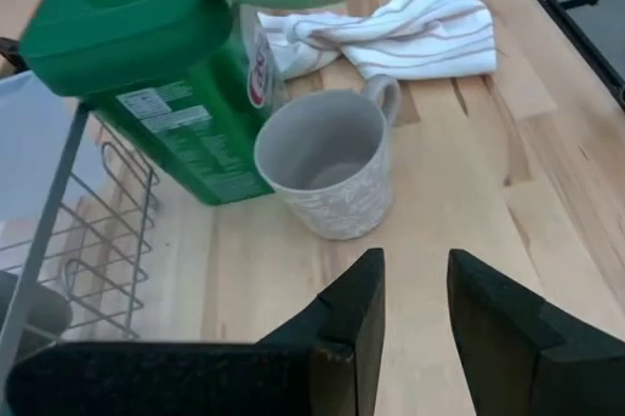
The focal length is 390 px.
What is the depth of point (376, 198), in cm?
31.5
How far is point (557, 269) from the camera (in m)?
0.30
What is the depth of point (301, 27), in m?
0.50
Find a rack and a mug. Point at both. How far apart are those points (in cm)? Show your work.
Rack: at (77, 250), depth ≈ 40.2 cm
Mug: at (322, 153), depth ≈ 37.3 cm
Gap across the image ≈ 27.5 cm
Depth gap = 40.2 - 37.3 = 2.9 cm
Distance = √(gap across the image² + depth gap²) = √(27.5² + 2.9²) = 27.7 cm
